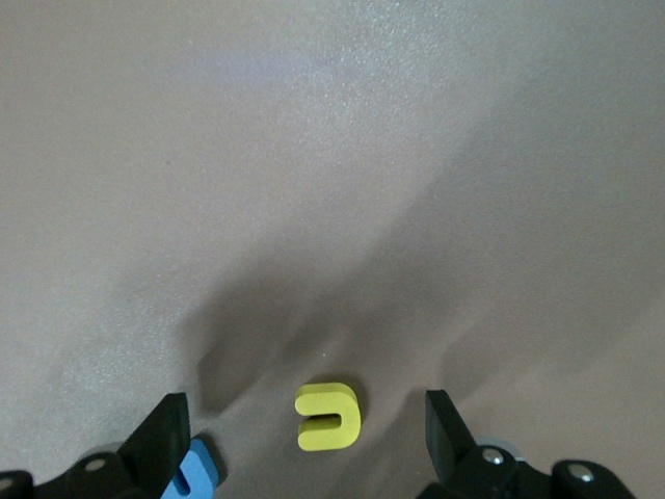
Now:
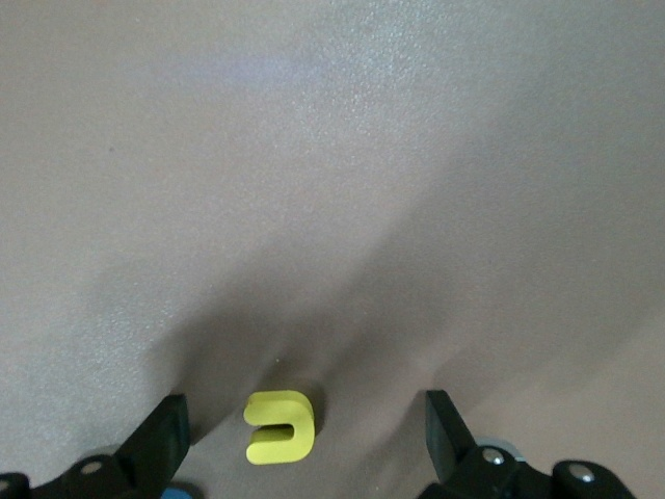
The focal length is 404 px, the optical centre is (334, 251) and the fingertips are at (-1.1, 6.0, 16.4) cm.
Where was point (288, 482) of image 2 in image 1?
[335, 467]
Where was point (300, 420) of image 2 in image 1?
[347, 410]
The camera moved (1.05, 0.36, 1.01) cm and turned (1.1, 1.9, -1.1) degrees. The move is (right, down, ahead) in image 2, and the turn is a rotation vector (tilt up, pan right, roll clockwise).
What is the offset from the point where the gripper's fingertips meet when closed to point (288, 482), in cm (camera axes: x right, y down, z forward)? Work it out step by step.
In image 1: (335, 467)
Lens distortion: small
Corrected for the turn = (335, 467) rotated by (-1.1, -1.9, 1.1) degrees = (317, 477)
Shift in x = 317 - 288 = 29 px
Pixels from centre = 317 - 334 = -17 px
Depth = (focal length * move right - pixels from centre * move ahead) / shift = (404 * 1.05 - (-17) * 1.01) / 29 = (424.2 - (-17.17)) / 29 = 441.37 / 29 = 15.2 cm
Right of the camera = (x - centre x) * depth / focal length = (288 - 334) * 15.2 / 404 = -1.7 cm
Down from the camera = (y - centre y) * depth / focal length = (482 - 251) * 15.2 / 404 = 8.7 cm
Offset = (right, down, depth) - fingertips = (-1.7, 8.7, 15.2) - (-1.1, 6.0, 16.4) = (-0.6, 2.7, -1.2) cm
Between the fingers? no
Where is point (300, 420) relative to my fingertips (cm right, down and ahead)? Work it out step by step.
In image 1: (347, 410)
Lens distortion: small
Corrected for the turn = (347, 410) rotated by (-1.1, -1.9, 1.1) degrees = (330, 419)
Shift in x = 330 - 300 = 30 px
Pixels from centre = 330 - 334 = -4 px
Depth = (focal length * move right - pixels from centre * move ahead) / shift = (404 * 1.05 - (-4) * 1.01) / 30 = (424.2 - (-4.04)) / 30 = 428.24 / 30 = 14.3 cm
Right of the camera = (x - centre x) * depth / focal length = (300 - 334) * 14.3 / 404 = -1.2 cm
Down from the camera = (y - centre y) * depth / focal length = (420 - 251) * 14.3 / 404 = 6.0 cm
Offset = (right, down, depth) - fingertips = (-1.2, 6.0, 14.3) - (-1.1, 6.0, 16.4) = (-0.1, 0.0, -2.1) cm
Between the fingers? yes
